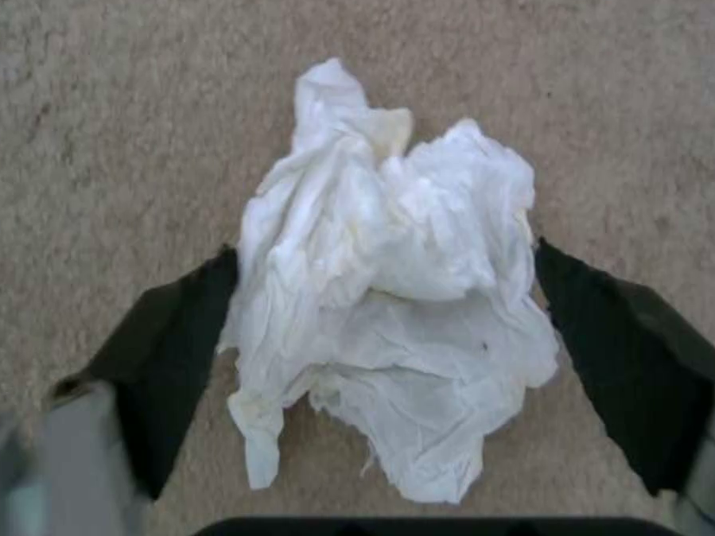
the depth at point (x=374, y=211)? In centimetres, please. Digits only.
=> 11.5
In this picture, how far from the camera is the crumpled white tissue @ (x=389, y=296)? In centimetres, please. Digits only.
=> 12.6
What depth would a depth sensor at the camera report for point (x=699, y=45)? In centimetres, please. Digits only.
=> 14.8
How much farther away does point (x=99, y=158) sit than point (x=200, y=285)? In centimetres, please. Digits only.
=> 3.4
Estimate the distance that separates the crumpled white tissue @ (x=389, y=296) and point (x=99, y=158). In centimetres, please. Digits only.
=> 10.9
